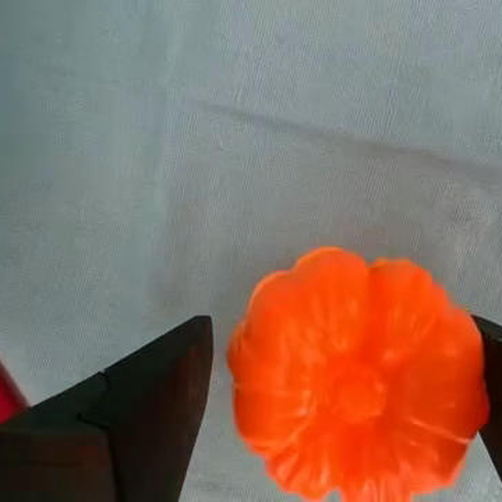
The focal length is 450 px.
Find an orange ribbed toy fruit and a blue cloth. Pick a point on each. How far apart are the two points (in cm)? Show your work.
Orange ribbed toy fruit: at (354, 356), depth ≈ 8.6 cm
Blue cloth: at (131, 145), depth ≈ 10.9 cm
Difference across the image ≈ 6.8 cm
Depth difference = 10.9 − 8.6 = 2.3 cm
Straight-line distance = √(difference across the image² + depth difference²) = √(6.8² + 2.3²) = 7.2 cm
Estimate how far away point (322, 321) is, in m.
0.085
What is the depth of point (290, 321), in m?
0.085
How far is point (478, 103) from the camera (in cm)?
10.4
